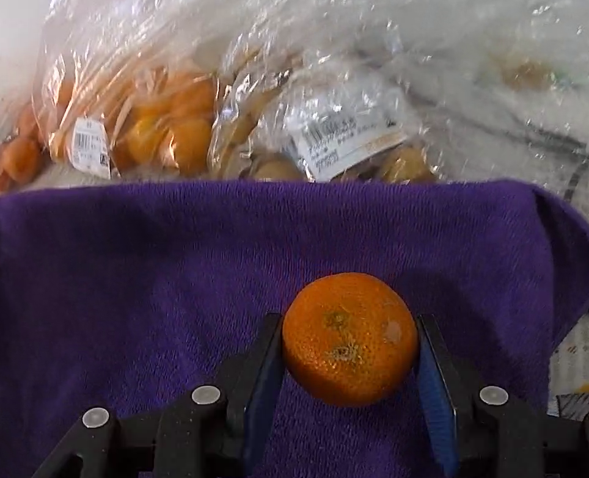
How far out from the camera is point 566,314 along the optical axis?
11.7 centimetres

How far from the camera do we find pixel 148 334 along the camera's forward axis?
164 millimetres

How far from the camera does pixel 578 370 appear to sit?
109 mm

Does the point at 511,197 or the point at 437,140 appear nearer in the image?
the point at 511,197

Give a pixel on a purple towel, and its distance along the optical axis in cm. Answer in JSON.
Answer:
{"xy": [220, 253], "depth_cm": 16.6}

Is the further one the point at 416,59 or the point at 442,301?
the point at 416,59

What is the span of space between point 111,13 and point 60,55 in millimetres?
61

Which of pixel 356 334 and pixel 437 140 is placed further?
pixel 437 140

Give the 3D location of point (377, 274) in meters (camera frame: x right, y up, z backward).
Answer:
(0.031, -0.013, -0.139)

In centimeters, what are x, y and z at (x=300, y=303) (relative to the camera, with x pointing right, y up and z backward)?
(0.2, -1.8, -10.6)

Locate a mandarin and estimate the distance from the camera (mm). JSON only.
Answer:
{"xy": [350, 340], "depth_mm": 94}

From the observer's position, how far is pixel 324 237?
5.63 inches

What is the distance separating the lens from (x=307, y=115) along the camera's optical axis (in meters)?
0.160

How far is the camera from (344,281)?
107 mm

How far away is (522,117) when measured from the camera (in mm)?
154

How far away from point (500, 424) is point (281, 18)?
20.3 cm

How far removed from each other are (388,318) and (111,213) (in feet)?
0.481

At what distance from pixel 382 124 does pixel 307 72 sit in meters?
0.046

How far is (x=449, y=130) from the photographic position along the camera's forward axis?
5.87 inches
